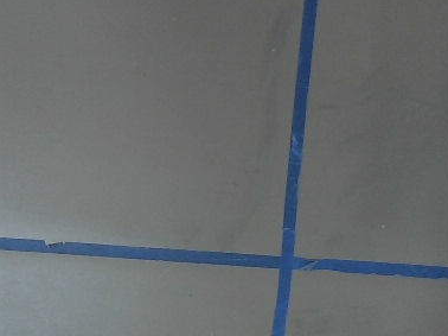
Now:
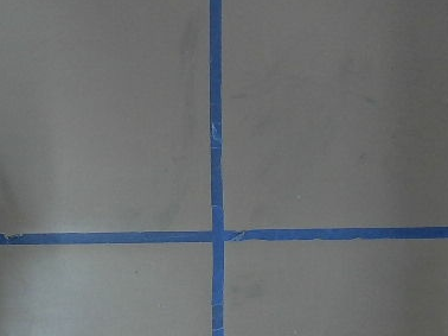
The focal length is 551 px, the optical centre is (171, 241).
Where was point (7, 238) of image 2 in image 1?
[47, 245]
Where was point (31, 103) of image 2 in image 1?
[87, 95]
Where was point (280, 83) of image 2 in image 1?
[375, 96]
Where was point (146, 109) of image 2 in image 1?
[218, 113]
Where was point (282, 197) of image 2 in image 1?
[363, 225]
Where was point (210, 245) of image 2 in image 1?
[276, 271]
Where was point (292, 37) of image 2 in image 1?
[394, 44]
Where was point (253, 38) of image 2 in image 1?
[349, 41]
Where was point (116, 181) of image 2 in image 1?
[177, 191]
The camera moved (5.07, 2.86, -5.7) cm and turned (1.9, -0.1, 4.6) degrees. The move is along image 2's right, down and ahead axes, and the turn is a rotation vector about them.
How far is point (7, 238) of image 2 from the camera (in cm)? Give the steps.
Same point in image 1: (47, 245)
Lens distortion: small
Without the rotation = (47, 245) rotated by (-1.9, 0.1, -4.6) degrees = (49, 273)
Disparity in x = 49 - 7 = 42 px
Pixels from centre = 49 - 171 = -122 px
Depth = (focal length * move right - pixels from centre * move ahead) / disparity = (551 * 5.07 - (-122) * (-5.7)) / 42 = (2793.57 - 695.4) / 42 = 2098.17 / 42 = 50.0 cm
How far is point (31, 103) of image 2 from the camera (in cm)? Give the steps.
Same point in image 1: (87, 95)
Lens distortion: small
Without the rotation = (87, 95) rotated by (-1.9, 0.1, -4.6) degrees = (78, 121)
Disparity in x = 78 - 31 = 47 px
Pixels from centre = 78 - 171 = -93 px
Depth = (focal length * move right - pixels from centre * move ahead) / disparity = (551 * 5.07 - (-93) * (-5.7)) / 47 = (2793.57 - 530.1) / 47 = 2263.47 / 47 = 48.2 cm
